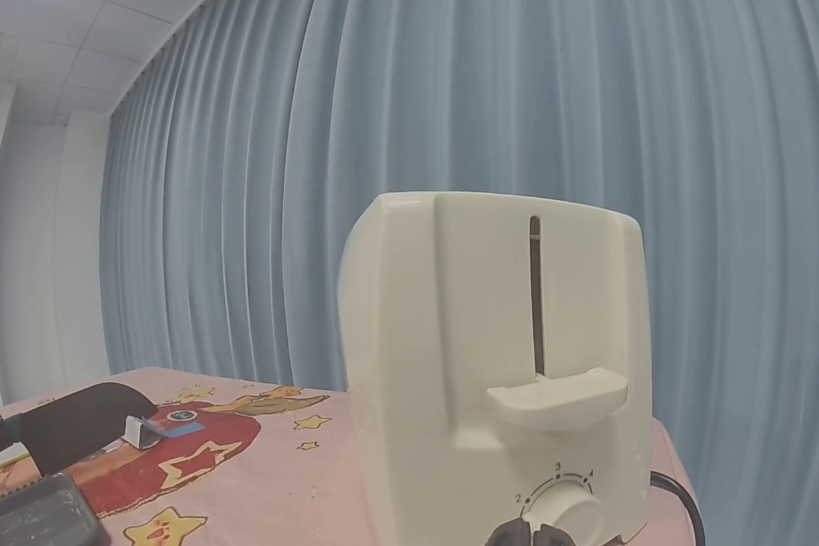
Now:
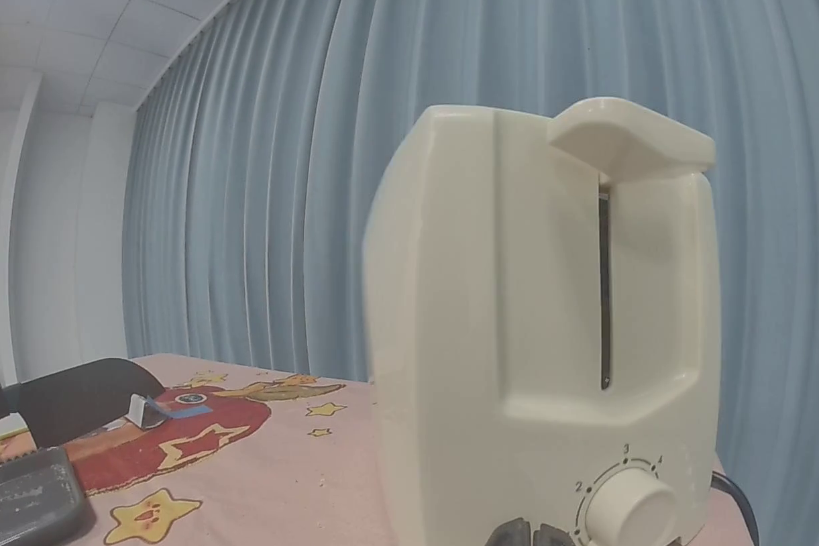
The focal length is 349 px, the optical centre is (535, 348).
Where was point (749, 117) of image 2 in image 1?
[718, 117]
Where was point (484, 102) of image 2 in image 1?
[457, 106]
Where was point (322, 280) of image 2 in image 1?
[302, 286]
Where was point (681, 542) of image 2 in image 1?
[622, 540]
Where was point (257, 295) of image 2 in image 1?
[238, 302]
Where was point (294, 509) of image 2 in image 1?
[291, 520]
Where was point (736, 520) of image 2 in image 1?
[678, 517]
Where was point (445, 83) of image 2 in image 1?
[418, 88]
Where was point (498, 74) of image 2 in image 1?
[470, 78]
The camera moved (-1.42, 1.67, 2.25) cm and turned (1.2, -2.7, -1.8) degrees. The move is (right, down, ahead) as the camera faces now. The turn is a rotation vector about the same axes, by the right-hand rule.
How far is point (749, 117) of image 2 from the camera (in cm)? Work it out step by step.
In image 1: (718, 117)
Lens distortion: too large to triangulate
Depth ≈ 59.9 cm
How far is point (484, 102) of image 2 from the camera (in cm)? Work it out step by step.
In image 1: (457, 106)
Lens distortion: too large to triangulate
Depth ≈ 76.7 cm
